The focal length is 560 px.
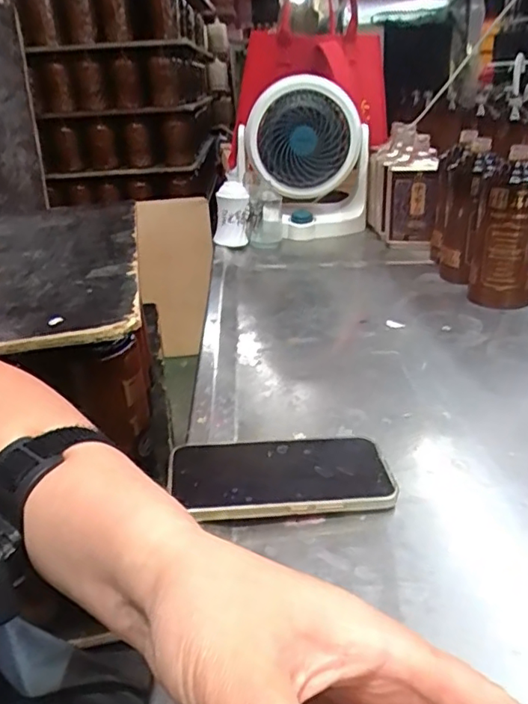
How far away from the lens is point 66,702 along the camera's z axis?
1.179 feet

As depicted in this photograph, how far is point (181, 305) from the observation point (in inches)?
72.68

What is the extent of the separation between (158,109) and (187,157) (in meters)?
0.157

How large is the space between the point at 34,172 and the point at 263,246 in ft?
3.331

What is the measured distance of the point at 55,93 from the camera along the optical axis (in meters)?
1.698

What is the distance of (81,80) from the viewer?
165.0cm

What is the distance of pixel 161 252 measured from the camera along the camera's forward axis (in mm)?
1839

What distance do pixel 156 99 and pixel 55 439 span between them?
1592mm

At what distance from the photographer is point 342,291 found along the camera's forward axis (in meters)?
0.791

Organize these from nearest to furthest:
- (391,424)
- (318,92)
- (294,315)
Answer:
(391,424)
(294,315)
(318,92)

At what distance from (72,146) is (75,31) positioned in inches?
12.87

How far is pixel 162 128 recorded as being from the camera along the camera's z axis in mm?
1701

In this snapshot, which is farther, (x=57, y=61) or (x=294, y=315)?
(x=57, y=61)

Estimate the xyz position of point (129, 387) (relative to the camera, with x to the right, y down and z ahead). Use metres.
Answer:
(-0.139, 0.037, 0.577)

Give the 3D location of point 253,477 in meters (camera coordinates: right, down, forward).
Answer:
(-0.007, 0.091, 0.403)

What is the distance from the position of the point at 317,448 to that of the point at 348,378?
0.148 metres

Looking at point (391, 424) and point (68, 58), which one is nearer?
point (391, 424)

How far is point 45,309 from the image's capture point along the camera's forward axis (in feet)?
1.778

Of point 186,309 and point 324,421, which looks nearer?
point 324,421

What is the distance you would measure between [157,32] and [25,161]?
52.5 cm

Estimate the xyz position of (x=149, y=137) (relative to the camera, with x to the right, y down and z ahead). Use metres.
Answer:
(-0.349, -0.654, 1.701)

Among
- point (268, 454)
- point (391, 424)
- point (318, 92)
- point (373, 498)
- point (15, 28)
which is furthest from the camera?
point (15, 28)

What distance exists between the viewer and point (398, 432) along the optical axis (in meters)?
0.470
